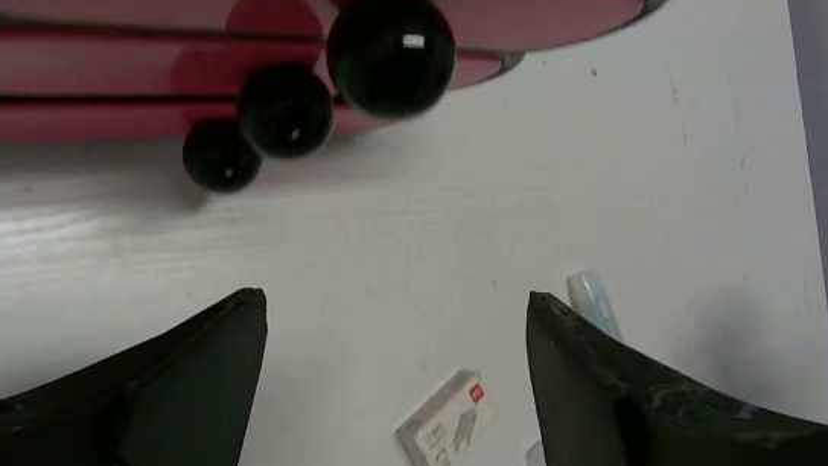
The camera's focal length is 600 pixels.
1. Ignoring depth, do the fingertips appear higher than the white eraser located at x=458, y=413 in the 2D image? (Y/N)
Y
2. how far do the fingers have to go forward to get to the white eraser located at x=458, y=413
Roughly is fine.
0.05m
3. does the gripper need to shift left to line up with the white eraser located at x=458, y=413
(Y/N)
N
